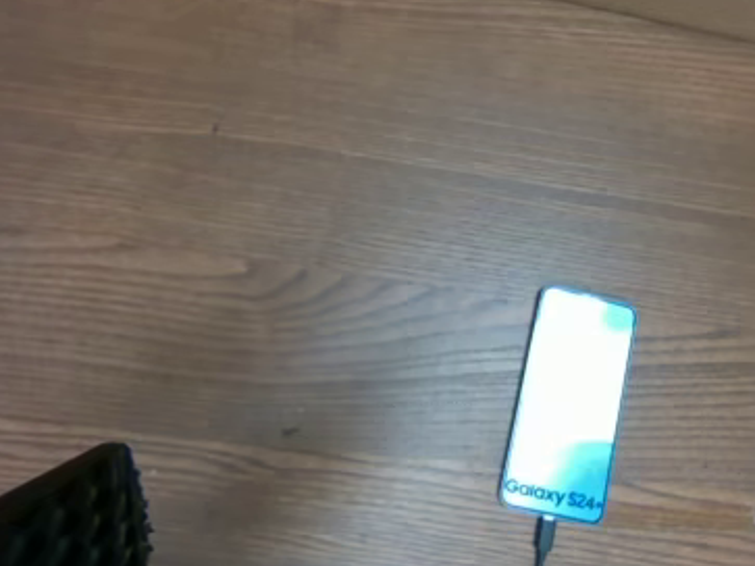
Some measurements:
Q1. Please say which way the phone located at (579, 358) must be moved horizontally for it to be centred in this photo.
A1. left

Q2. Is the phone located at (579, 358) narrow enough for gripper fingers that max out at 50 mm? True or false?
A2. false

